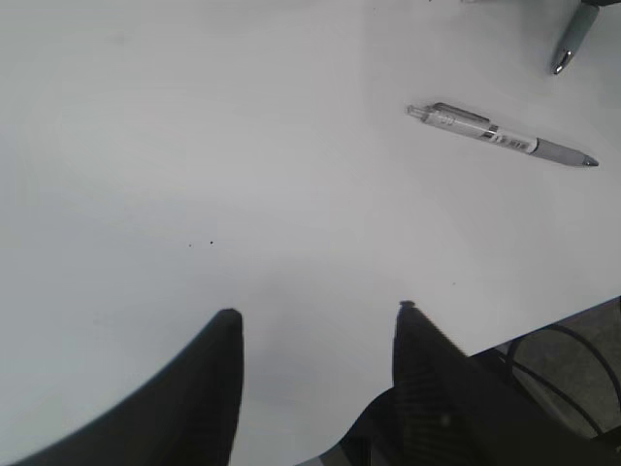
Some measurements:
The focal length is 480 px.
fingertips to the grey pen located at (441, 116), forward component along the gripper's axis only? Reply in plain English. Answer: Looking down the gripper's axis, the fingertips are behind the grey pen located at (441, 116) by 21.6 cm.
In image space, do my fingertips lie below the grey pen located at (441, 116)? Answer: Yes.
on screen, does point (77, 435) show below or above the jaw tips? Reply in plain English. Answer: Point (77, 435) appears below the jaw tips in the photo.
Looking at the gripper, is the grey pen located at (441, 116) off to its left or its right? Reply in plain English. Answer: From the hand's current position, the grey pen located at (441, 116) is to the right.
